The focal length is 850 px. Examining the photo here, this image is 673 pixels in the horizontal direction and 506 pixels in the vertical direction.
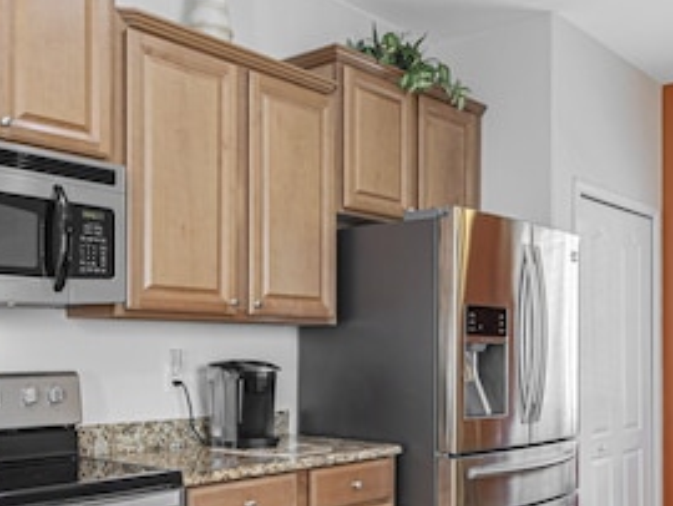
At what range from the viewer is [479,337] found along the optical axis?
3.14m

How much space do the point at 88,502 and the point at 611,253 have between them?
3.02 meters

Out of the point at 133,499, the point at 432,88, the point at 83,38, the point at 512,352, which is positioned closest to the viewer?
the point at 133,499

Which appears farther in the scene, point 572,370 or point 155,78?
point 572,370

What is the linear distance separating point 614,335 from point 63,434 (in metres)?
2.75

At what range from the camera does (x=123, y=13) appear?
2.90 meters

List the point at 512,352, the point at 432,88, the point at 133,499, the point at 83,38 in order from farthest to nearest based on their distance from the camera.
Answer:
the point at 432,88 → the point at 512,352 → the point at 83,38 → the point at 133,499

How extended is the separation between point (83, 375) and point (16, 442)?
0.34 metres

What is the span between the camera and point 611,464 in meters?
4.19

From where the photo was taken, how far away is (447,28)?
4.32 metres

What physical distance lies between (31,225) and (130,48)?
2.23 ft

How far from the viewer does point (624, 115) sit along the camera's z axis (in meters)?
4.50

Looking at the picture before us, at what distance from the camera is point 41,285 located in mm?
2588

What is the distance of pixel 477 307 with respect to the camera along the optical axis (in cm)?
314

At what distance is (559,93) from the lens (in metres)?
4.00

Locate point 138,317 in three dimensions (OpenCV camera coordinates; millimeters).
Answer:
(-639, 227, 2976)

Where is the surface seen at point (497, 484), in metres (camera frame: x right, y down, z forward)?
(0.61, 0.89, 3.12)

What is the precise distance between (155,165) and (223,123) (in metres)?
0.32

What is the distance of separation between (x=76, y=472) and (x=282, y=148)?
1.39m

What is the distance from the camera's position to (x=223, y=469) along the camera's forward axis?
2633 mm

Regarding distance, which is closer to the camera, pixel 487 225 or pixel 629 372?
pixel 487 225

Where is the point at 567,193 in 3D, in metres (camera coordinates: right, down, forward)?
(1.10, -0.28, 3.98)

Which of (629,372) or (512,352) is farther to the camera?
(629,372)
